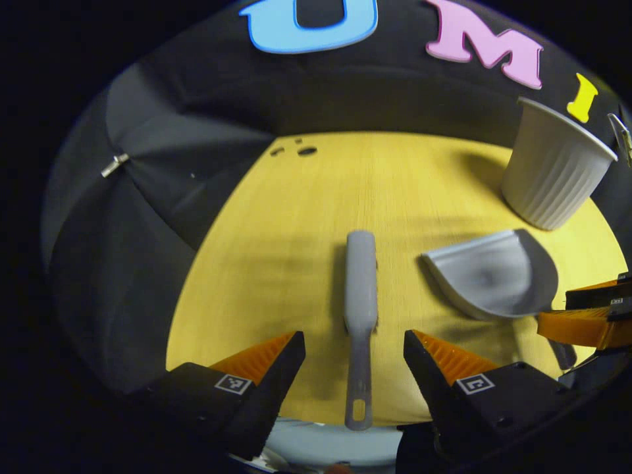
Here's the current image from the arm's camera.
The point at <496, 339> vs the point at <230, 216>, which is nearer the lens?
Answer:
the point at <496, 339>
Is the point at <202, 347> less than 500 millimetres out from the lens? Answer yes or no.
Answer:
yes
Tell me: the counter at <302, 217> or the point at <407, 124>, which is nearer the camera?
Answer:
the counter at <302, 217>
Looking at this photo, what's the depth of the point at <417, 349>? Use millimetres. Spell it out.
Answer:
one hundred one millimetres
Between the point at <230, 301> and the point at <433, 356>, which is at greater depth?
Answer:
the point at <230, 301>
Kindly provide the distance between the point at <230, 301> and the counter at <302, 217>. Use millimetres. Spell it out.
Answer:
one hundred ninety-six millimetres
